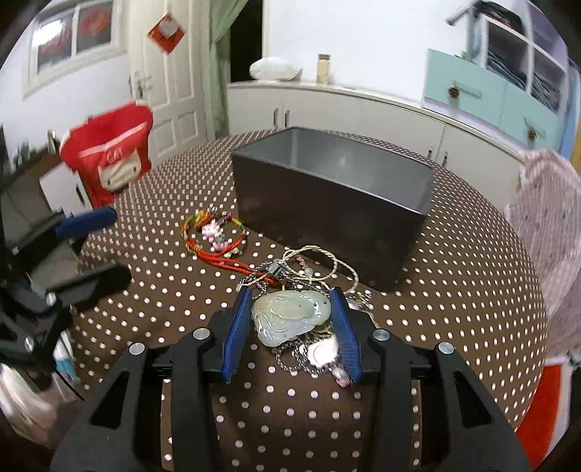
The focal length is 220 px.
**How far off is the open black box @ (x=327, y=214) from whoever took this picture in inches? Answer in a sentence.**
The image puts the open black box @ (x=327, y=214) at a depth of 5.4 inches.

**In terms of distance from the camera, does point (x=189, y=92) exceed the brown dotted table @ (x=454, y=291)?**
Yes

**Checking: how far is the brown dotted table @ (x=454, y=291) from the red bag @ (x=109, y=153) in inches? Answer in a sentence.**
Taking depth into account, the brown dotted table @ (x=454, y=291) and the red bag @ (x=109, y=153) are 42.5 inches apart.

**Which of the pale green jade pendant @ (x=291, y=316) and the red bag @ (x=109, y=153) is at the greater distance from the camera? Answer in a sentence.**
Between the red bag @ (x=109, y=153) and the pale green jade pendant @ (x=291, y=316), the one that lies farther from the camera is the red bag.

